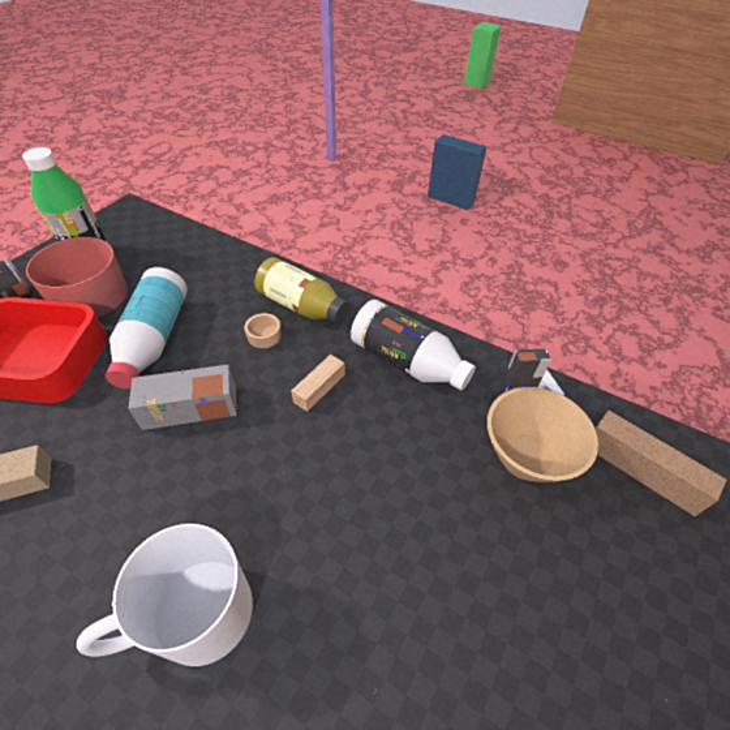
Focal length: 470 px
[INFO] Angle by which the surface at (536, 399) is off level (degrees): 68 degrees
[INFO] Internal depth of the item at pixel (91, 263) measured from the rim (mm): 52 mm
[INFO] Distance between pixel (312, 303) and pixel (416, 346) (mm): 144 mm
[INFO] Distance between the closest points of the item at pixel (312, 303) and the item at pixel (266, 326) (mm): 23 mm
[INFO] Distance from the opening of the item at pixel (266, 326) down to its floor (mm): 14 mm
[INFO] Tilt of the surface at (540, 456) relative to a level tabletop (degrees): 0 degrees
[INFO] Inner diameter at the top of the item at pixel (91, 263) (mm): 95 mm
